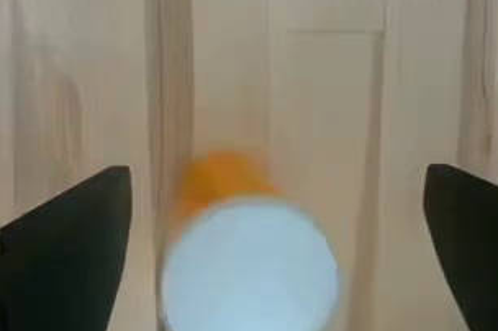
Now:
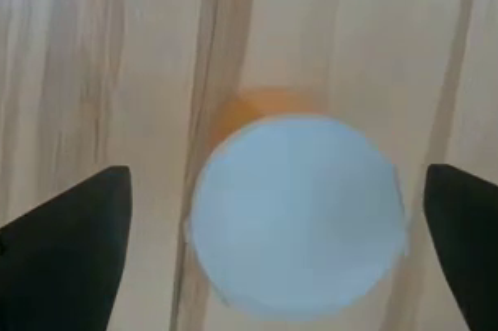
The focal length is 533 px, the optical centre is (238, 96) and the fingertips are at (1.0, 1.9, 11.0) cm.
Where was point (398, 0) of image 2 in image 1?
[320, 60]
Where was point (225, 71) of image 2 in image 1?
[177, 146]
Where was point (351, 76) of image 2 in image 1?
[288, 133]
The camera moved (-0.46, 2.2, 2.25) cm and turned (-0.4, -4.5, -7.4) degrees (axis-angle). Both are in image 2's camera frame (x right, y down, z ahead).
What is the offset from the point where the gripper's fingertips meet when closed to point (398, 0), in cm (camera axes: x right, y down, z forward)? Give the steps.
Same point in image 1: (320, 60)
Lens distortion: small
Corrected for the turn = (320, 60) rotated by (0.4, 4.5, 7.4) degrees = (368, 69)
Parallax in y = 69 − 0 = 69 px
Pixels from centre = 69 − 96 = -27 px
Depth = (focal length × move down − pixels from centre × move ahead) ÷ parallax = (533 × 2.2 − (-27) × 2.25) ÷ 69 = (1172.6 − (-60.75)) ÷ 69 = 1233.35 ÷ 69 = 17.9 cm
Right of the camera = (x − centre x) × depth ÷ focal length = (398 − 238) × 17.9 ÷ 533 = 5.4 cm
Down from the camera = (y − centre y) × depth ÷ focal length = (0 − 96) × 17.9 ÷ 533 = -3.2 cm
From the fingertips = (right, down, depth) − fingertips = (5.4, -3.2, 17.9) − (1.0, 1.9, 11.0) = (4.4, -5.1, 6.9) cm
Between the fingers? no
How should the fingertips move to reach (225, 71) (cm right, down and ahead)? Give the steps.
Same point in image 1: (177, 146)
Lens distortion: small
Corrected for the turn = (177, 146) rotated by (0.4, 4.5, 7.4) degrees = (213, 136)
Parallax in y = 136 − 71 = 65 px
Pixels from centre = 136 − 96 = 40 px
Depth = (focal length × move down − pixels from centre × move ahead) ÷ parallax = (533 × 2.2 − 40 × 2.25) ÷ 65 = (1172.6 − 90) ÷ 65 = 1082.6 ÷ 65 = 16.7 cm
Right of the camera = (x − centre x) × depth ÷ focal length = (225 − 238) × 16.7 ÷ 533 = -0.4 cm
Down from the camera = (y − centre y) × depth ÷ focal length = (71 − 96) × 16.7 ÷ 533 = -0.8 cm
From the fingertips = (right, down, depth) − fingertips = (-0.4, -0.8, 16.7) − (1.0, 1.9, 11.0) = (-1.4, -2.7, 5.7) cm
Between the fingers? no
